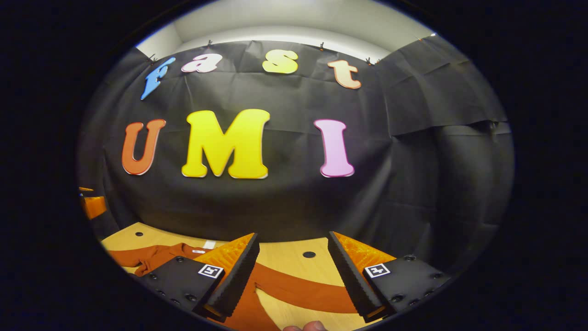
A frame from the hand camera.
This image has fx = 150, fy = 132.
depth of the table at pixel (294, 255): 20.2 inches.
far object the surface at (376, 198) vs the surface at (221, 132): The surface at (376, 198).
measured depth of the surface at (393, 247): 23.9 inches.
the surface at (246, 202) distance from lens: 22.1 inches.
